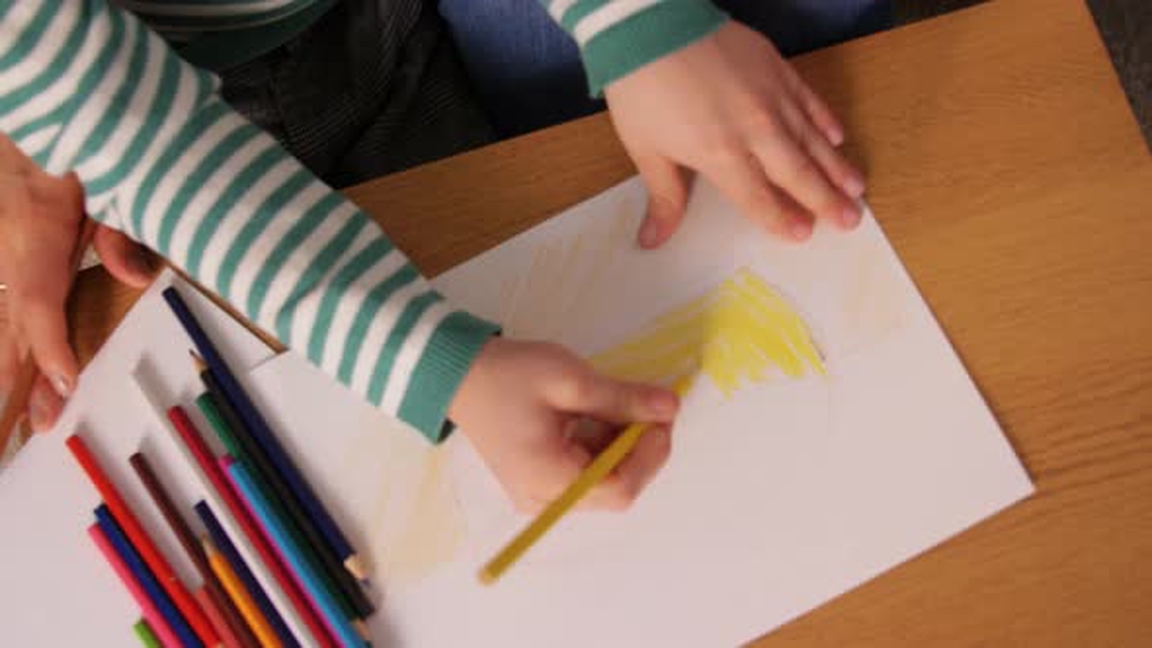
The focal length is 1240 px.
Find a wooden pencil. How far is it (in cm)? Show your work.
Pixel: (262, 432)
Endpoints: (168, 287), (364, 576)
Size in pixels = √((364 - 168)² + (576 - 287)²) = 349 px
Real size ≈ 17.5 cm
Distance = focal length × real size / size in pixels = 1240 × 17.5 / 349 = 62.2 cm
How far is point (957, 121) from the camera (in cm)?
64.5
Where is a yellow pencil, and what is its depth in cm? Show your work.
Pixel: (571, 496)
Endpoints: (483, 582), (690, 379)
Size in pixels = √((690 - 483)² + (582 - 379)²) = 290 px
Real size ≈ 13.7 cm
Distance = focal length × real size / size in pixels = 1240 × 13.7 / 290 = 58.6 cm
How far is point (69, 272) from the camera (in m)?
0.65
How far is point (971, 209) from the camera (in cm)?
63.4
